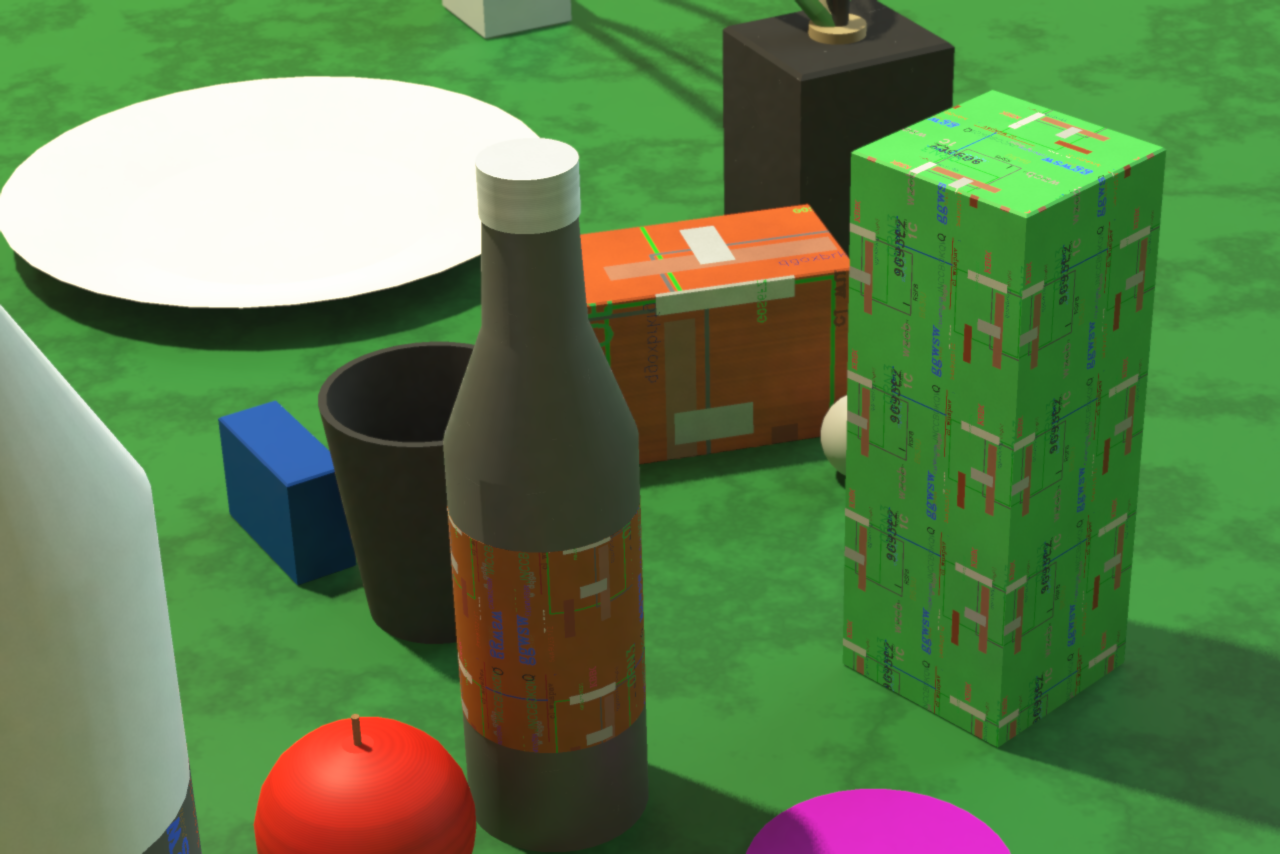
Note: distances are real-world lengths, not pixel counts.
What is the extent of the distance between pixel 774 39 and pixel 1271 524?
0.316m

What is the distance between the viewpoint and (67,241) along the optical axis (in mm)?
1219

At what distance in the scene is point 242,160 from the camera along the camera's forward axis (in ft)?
4.323

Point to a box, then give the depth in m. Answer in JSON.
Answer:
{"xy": [285, 492], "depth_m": 0.961}

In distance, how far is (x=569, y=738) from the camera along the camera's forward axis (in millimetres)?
818

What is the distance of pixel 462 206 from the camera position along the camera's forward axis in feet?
4.114

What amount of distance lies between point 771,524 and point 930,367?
18.7 cm

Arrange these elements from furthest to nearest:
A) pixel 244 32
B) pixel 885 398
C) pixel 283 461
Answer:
pixel 244 32
pixel 283 461
pixel 885 398

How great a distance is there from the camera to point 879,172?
2.697 ft

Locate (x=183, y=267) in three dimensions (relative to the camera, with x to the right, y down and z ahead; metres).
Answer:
(-0.213, -0.074, 1.212)

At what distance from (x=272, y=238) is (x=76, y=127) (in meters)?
0.194

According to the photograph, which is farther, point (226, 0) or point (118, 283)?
point (226, 0)

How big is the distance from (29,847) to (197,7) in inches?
39.80

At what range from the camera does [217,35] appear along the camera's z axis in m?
1.482

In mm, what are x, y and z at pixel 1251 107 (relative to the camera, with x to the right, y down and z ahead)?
(319, -167, 1355)

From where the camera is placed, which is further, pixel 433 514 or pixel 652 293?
pixel 652 293

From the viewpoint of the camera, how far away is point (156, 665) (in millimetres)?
592

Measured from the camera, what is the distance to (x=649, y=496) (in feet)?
3.382
